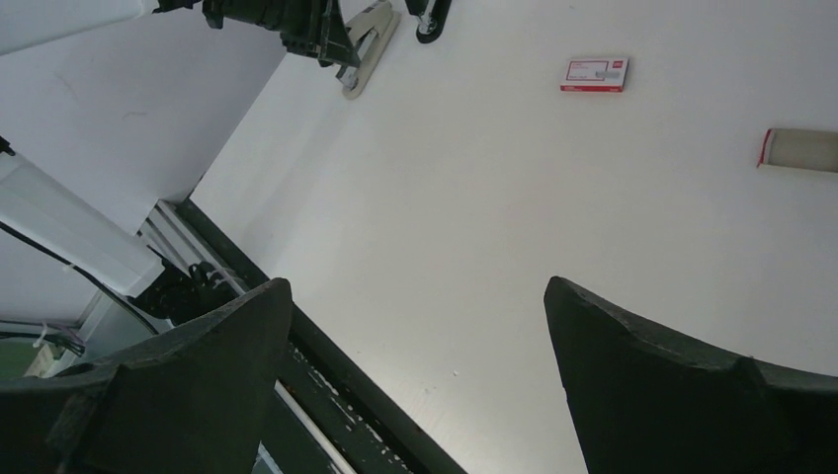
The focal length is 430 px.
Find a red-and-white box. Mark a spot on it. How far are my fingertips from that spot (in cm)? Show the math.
Where the fingertips would meet: at (417, 286), depth ≈ 14.9 cm
Red-and-white box: at (595, 74), depth ≈ 47.9 cm
Forward = object depth − fingertip depth = 47.9 − 14.9 = 33.0 cm
Right of the fingertips ≈ 19.8 cm
Down from the fingertips ≈ -20.2 cm
Total distance = √(forward² + right² + down²) = √(33.0² + 19.8² + (-20.2)²) = 43.5 cm
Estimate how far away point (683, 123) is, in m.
0.434
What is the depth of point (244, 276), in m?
0.645
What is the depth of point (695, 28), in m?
0.457
